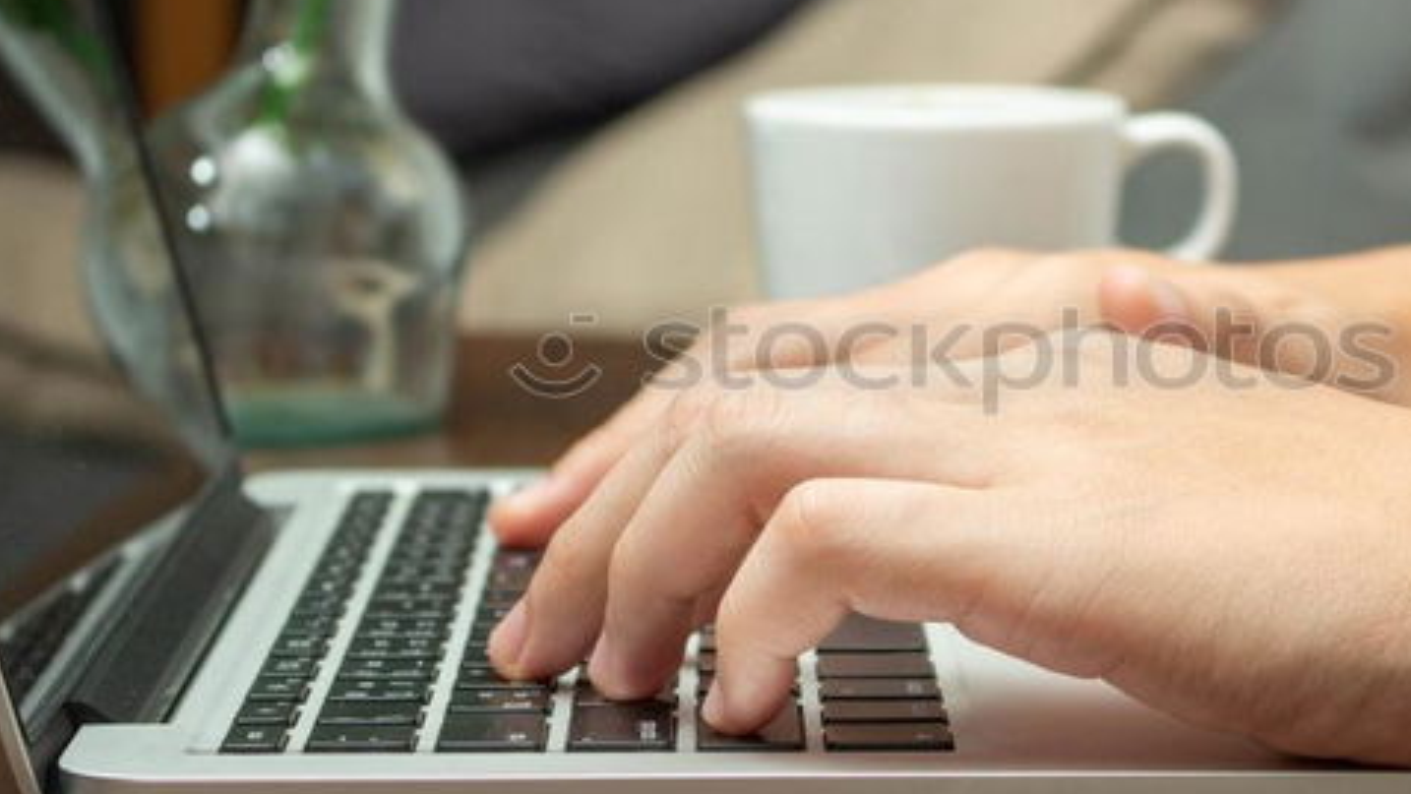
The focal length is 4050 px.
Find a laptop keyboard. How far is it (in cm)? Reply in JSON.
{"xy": [488, 712], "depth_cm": 67.0}
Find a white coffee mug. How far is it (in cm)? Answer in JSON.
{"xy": [951, 178], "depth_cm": 89.2}
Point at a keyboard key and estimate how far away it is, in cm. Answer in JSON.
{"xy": [887, 736], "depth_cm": 66.2}
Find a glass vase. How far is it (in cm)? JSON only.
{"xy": [320, 163], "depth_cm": 92.4}
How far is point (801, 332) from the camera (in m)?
0.797
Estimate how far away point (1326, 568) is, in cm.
65.2
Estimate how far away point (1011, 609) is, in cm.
65.5
